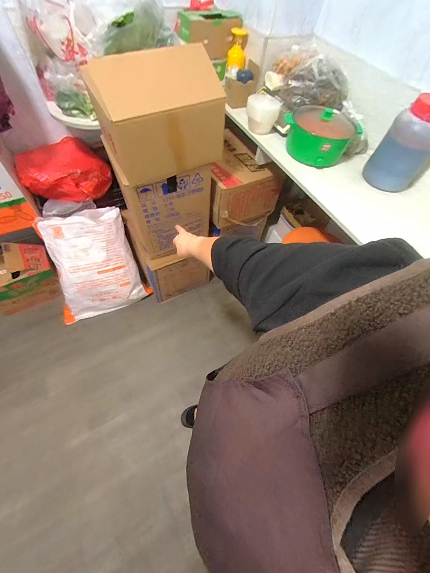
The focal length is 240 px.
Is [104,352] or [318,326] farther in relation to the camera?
[104,352]

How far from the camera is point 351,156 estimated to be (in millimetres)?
1064

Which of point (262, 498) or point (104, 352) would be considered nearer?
point (262, 498)

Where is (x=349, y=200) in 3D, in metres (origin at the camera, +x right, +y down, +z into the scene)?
(0.657, -0.420, 1.153)

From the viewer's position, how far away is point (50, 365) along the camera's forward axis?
1379 mm

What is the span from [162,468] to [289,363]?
1307 millimetres

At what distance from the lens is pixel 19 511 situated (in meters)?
0.995

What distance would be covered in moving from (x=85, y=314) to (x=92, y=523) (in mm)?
993

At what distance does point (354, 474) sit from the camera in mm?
158

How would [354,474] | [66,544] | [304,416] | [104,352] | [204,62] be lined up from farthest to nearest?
[104,352]
[66,544]
[204,62]
[304,416]
[354,474]

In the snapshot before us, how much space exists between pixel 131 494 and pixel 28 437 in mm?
574

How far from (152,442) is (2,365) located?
0.942 metres

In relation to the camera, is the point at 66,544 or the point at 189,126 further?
the point at 66,544

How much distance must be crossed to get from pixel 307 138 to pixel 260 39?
0.463 m

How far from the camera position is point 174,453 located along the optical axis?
120.6cm

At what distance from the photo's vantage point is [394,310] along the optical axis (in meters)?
0.164

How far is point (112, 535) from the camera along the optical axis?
981 mm

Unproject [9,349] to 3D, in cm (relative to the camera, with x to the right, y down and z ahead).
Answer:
(-117.8, 36.3, 134.8)

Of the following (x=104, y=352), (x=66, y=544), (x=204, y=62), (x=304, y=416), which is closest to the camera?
(x=304, y=416)

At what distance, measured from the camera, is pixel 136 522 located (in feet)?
3.353

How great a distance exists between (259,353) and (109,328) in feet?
4.912

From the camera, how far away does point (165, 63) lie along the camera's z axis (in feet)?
2.450

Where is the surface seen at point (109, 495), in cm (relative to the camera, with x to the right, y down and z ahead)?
(-47.4, 94.4, 106.1)
